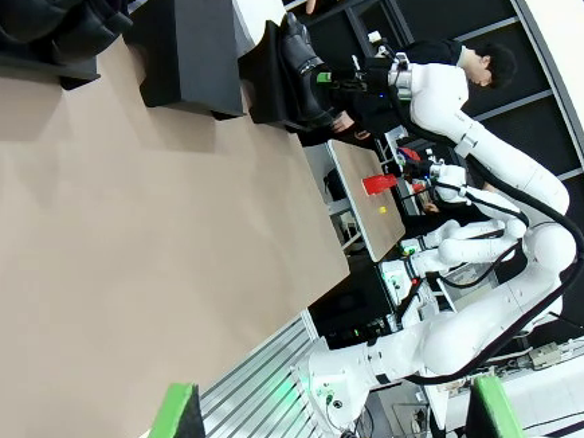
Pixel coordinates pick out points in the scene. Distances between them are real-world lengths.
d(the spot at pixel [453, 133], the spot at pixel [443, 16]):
4.352 metres.
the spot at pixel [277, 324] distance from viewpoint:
0.820 metres.
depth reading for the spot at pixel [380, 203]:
2.688 metres.
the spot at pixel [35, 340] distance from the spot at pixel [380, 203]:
2.420 metres.
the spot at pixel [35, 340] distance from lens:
0.388 metres.
